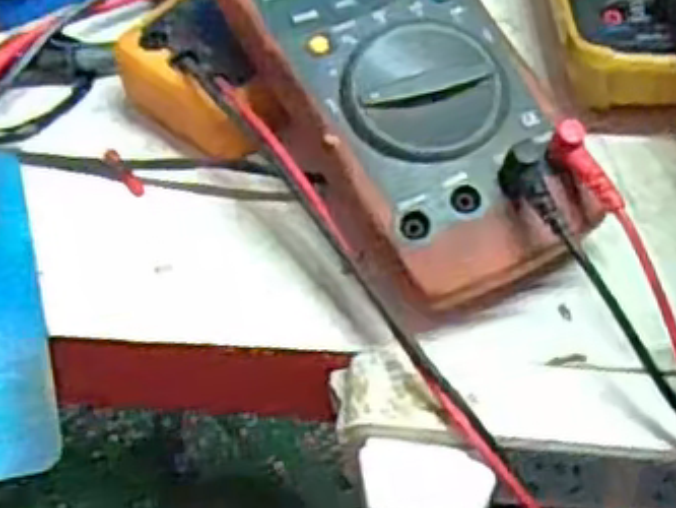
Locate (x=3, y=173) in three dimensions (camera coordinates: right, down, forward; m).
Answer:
(-0.120, -0.029, 0.443)

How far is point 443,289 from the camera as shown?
1.258ft

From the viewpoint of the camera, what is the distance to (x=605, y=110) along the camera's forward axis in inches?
17.50

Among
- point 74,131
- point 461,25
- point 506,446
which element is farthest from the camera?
point 74,131

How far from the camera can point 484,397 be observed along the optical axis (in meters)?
0.384

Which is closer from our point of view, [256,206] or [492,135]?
[492,135]

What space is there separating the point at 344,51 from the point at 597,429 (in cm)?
15.1

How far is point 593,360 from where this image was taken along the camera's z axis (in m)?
0.391

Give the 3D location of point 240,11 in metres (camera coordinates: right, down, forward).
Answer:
(-0.034, -0.085, 0.420)

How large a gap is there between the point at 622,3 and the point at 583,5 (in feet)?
0.048

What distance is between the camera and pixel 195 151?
0.462 meters

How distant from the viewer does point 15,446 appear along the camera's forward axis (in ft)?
1.293

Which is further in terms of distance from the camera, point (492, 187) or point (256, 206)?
point (256, 206)

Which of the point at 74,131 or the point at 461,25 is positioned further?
the point at 74,131

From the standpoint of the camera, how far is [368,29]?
0.411m

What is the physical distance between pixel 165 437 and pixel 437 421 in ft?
1.228

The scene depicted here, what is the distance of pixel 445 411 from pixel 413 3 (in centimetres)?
14.3

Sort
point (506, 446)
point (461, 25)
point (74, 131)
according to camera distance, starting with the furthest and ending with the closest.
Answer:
point (74, 131) > point (461, 25) > point (506, 446)

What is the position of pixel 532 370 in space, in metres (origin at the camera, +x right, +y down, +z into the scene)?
(0.064, 0.038, 0.390)

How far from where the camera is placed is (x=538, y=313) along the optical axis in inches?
15.87

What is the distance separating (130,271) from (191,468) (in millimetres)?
315

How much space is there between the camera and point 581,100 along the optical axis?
1.467 feet

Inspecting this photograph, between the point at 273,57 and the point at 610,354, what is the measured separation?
6.00 inches
